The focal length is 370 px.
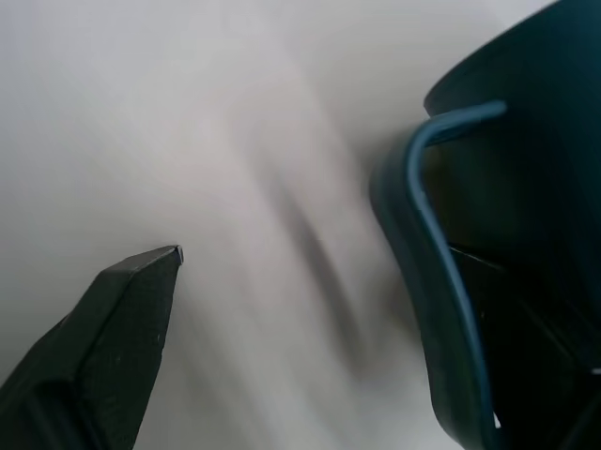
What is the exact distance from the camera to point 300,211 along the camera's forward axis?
11.1 cm

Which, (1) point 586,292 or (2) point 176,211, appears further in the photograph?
(2) point 176,211

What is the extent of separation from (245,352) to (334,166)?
6.2 centimetres

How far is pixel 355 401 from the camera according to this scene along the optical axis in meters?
0.107

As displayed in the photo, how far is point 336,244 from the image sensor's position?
110 mm

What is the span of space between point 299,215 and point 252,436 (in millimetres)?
63

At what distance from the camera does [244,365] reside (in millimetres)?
103

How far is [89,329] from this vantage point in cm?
6.0

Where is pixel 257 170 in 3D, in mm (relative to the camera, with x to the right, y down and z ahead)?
(-11, -16, 111)

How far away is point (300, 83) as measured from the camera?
11.9 cm

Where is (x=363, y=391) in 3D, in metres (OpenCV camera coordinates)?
(0.020, 0.049, 0.107)

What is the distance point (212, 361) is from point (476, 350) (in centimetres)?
6.8

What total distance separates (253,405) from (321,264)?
44mm

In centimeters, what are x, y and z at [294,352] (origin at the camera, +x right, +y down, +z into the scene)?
(0.0, 3.7, 10.6)

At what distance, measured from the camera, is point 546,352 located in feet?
0.196

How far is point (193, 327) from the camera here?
10.1 cm

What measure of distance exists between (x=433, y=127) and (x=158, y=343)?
0.242 feet

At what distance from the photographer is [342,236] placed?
111mm

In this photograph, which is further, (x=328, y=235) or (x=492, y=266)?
(x=328, y=235)

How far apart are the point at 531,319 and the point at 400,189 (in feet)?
0.103
